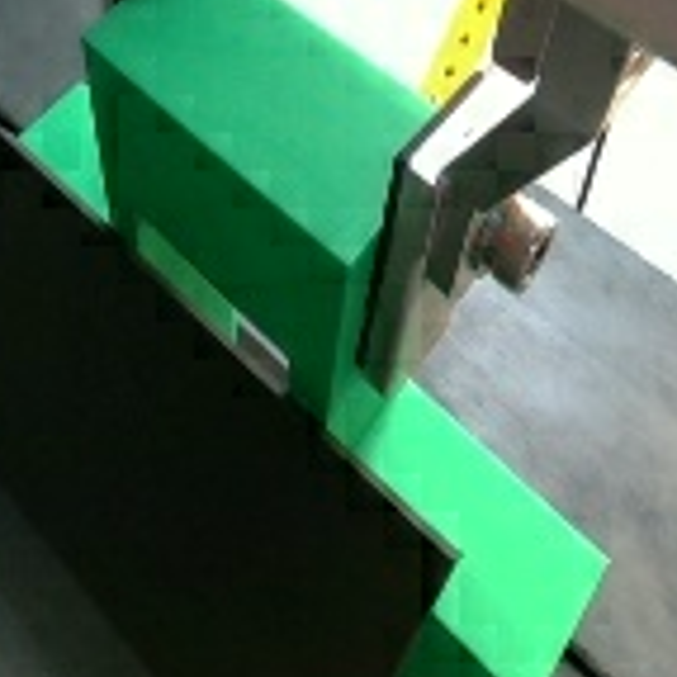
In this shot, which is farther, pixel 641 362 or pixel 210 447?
pixel 641 362

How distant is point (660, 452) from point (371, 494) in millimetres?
307

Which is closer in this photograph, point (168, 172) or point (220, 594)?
point (220, 594)

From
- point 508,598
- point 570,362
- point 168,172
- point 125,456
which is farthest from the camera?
point 570,362

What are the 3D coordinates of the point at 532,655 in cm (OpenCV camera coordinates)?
(4.9, 6.1, 19.7)

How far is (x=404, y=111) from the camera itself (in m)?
0.172

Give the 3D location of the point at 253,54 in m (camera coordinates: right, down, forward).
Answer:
(-0.020, -0.050, 0.175)

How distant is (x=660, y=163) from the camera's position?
77.8 centimetres

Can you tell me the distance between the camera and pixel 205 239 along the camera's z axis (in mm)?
173

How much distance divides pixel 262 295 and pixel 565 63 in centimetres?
7.4

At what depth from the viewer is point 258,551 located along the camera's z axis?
13.4 cm

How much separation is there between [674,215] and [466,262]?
70.2 cm

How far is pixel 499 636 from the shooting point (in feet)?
0.649

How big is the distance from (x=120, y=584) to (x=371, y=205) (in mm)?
78

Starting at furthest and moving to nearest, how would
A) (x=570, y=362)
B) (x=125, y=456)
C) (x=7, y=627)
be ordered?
(x=570, y=362)
(x=125, y=456)
(x=7, y=627)

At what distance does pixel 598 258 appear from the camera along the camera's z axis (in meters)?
0.451

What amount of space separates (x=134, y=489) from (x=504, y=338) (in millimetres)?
300

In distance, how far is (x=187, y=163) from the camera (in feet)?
0.550

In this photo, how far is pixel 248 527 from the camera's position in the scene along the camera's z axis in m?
0.135

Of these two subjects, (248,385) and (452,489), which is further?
(452,489)

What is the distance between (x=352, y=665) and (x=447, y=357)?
0.923ft

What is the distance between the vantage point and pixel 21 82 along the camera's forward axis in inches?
18.12

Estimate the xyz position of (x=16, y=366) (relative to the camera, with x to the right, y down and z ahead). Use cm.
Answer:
(-7.0, 0.5, 15.2)
